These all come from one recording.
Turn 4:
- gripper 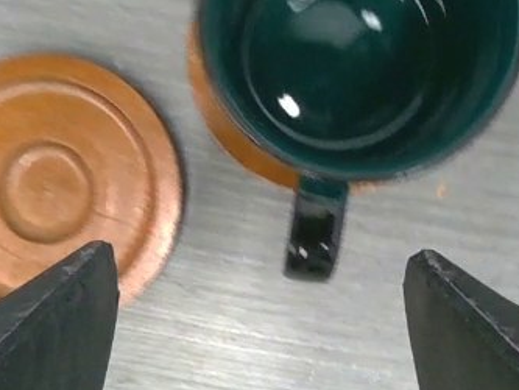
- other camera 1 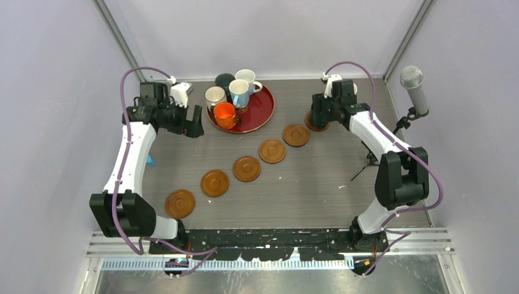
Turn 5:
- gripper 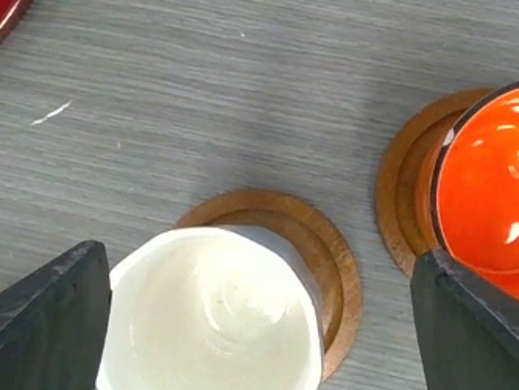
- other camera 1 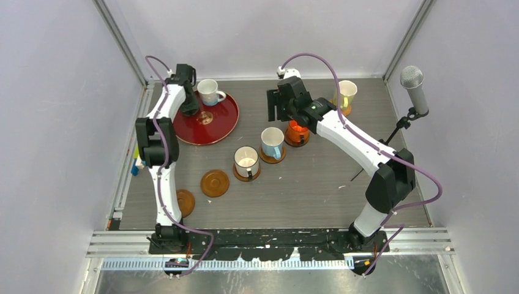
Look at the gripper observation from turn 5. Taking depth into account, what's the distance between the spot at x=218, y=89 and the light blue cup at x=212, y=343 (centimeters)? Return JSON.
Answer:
{"answer_cm": 15.3}
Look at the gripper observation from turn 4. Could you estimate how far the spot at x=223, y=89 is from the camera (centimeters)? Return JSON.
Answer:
{"answer_cm": 18.0}
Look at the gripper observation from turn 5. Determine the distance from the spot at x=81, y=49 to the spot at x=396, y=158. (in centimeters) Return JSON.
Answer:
{"answer_cm": 17.9}
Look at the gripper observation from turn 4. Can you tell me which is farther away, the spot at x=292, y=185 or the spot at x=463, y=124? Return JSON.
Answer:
{"answer": "spot at x=292, y=185"}
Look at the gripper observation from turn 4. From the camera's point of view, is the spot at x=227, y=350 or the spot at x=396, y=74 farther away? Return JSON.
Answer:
{"answer": "spot at x=227, y=350"}
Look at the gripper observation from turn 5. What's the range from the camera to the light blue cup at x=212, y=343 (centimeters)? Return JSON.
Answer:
{"answer_cm": 25.4}
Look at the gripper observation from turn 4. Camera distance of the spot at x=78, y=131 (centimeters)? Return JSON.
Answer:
{"answer_cm": 26.6}
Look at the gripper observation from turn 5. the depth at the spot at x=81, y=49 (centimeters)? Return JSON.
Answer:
{"answer_cm": 36.8}
